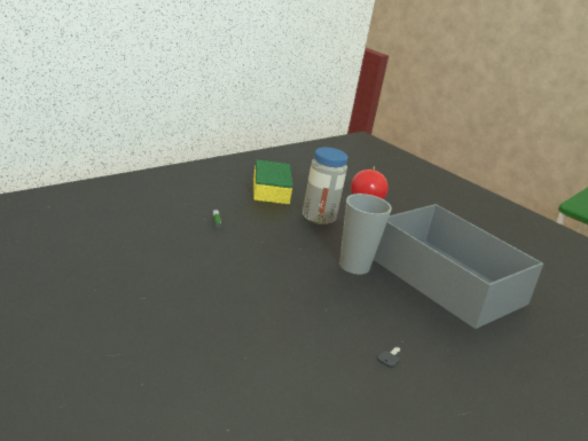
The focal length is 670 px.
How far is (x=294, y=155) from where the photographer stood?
4.728ft

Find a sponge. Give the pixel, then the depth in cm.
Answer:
[272,182], 119.7 cm

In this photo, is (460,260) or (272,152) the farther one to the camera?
(272,152)

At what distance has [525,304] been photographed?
1033 mm

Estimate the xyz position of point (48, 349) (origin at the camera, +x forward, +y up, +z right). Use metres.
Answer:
(0.771, -0.149, -0.282)

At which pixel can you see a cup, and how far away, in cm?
(362,231), 99.7 cm

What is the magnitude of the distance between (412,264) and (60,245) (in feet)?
1.72

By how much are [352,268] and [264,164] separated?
32.9 cm

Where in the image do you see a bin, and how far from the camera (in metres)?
[449, 276], 0.974 metres

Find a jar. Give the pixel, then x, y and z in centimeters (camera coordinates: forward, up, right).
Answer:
(324, 186), at (112.8, 5.8, 5.2)

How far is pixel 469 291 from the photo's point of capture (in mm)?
952

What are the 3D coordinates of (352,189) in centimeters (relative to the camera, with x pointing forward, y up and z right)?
(125.6, 5.8, 11.0)

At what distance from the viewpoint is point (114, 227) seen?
1.04 meters

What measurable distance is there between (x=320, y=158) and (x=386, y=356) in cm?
38.3

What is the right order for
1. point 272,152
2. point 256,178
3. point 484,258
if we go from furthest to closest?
point 272,152 > point 256,178 > point 484,258

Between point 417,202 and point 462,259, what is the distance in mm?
231

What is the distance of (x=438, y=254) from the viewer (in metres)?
0.98

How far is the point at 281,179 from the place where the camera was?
47.93 inches

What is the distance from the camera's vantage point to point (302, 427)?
73.0cm

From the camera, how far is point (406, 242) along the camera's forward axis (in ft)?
3.37
